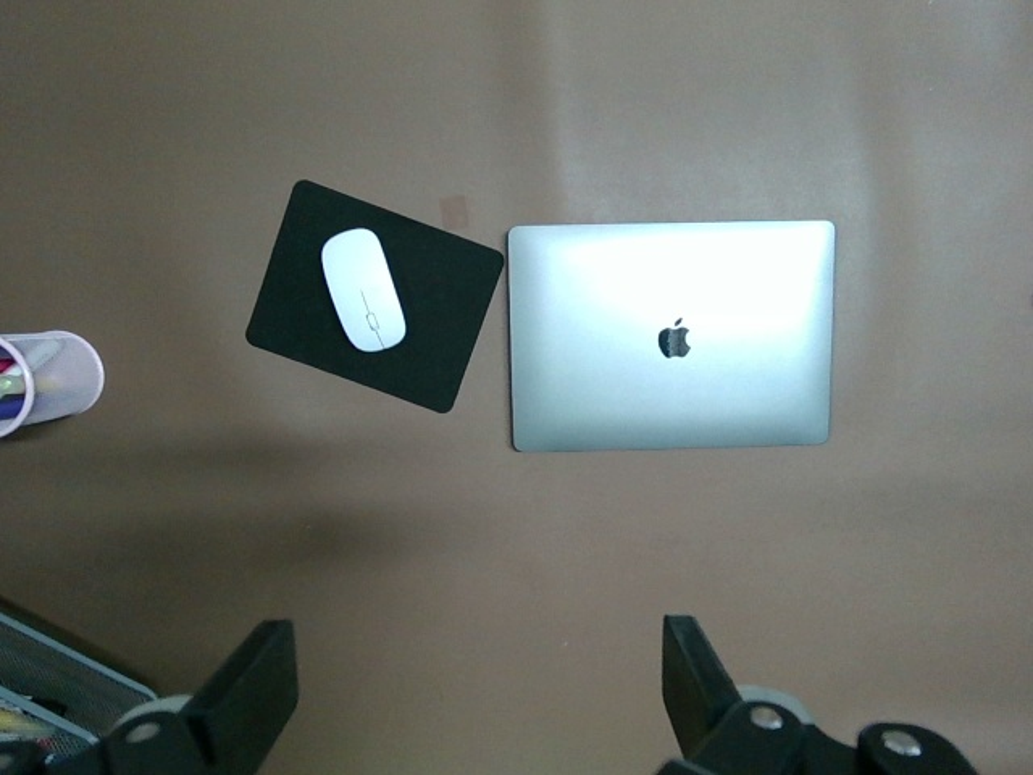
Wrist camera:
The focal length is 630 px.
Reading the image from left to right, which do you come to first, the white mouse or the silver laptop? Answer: the white mouse
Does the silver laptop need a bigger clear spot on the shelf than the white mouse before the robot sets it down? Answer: yes
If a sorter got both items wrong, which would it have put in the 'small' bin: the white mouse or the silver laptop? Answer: the silver laptop
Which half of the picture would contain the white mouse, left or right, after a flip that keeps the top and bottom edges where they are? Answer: right
